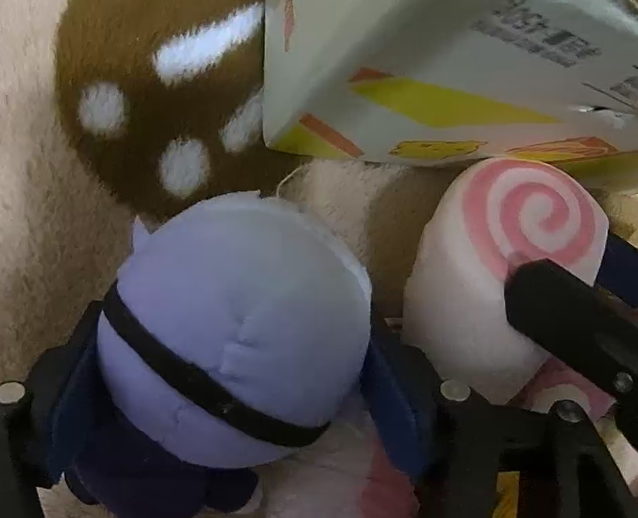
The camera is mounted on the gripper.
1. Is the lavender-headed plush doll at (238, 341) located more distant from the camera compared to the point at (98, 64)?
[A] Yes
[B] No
B
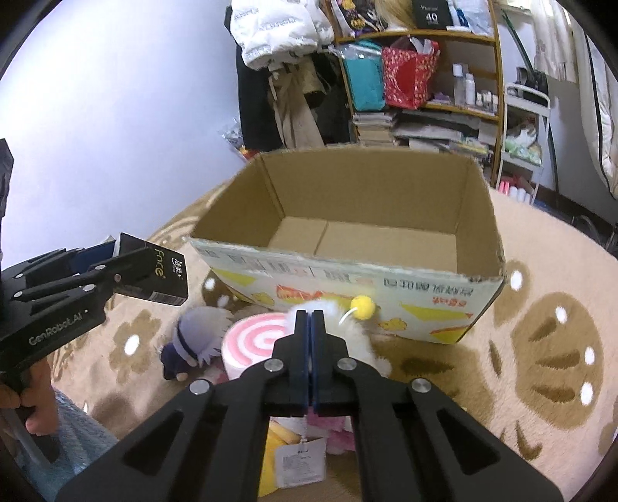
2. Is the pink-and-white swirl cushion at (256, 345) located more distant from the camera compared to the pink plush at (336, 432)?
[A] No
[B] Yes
B
